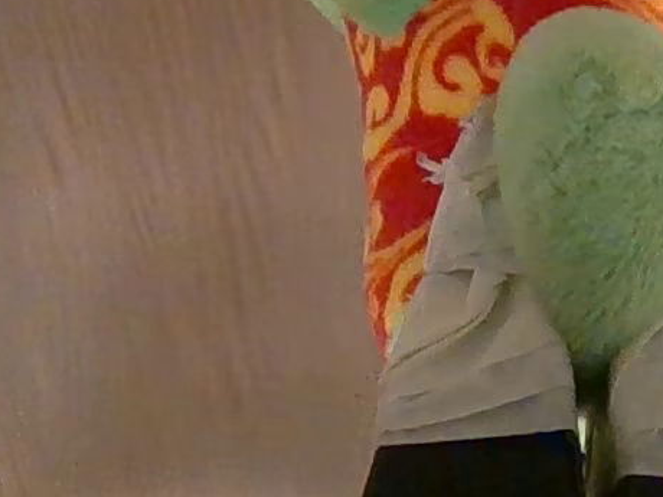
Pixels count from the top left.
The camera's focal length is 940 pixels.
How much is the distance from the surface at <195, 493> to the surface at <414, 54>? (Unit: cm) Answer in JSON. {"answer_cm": 40.3}
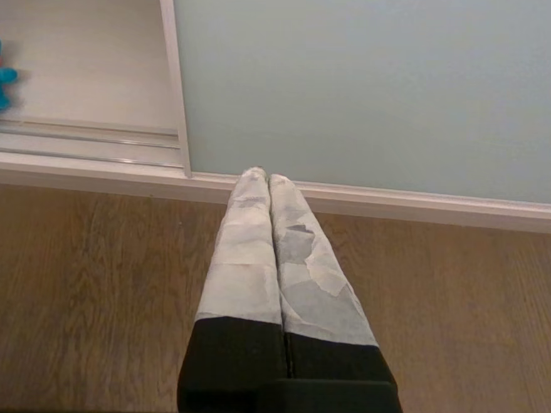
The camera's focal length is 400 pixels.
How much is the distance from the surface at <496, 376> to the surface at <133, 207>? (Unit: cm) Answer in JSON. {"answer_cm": 68.2}
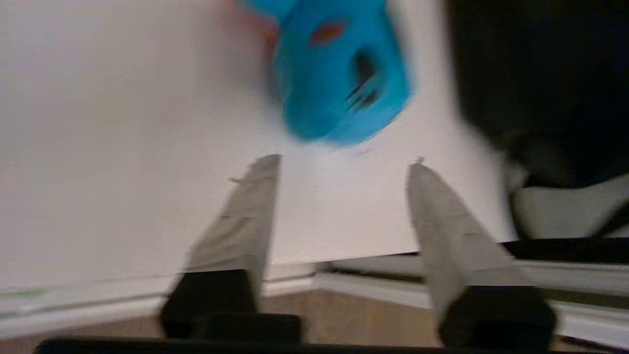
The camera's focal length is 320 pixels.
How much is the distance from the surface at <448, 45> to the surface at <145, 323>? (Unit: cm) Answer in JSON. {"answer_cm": 65.3}
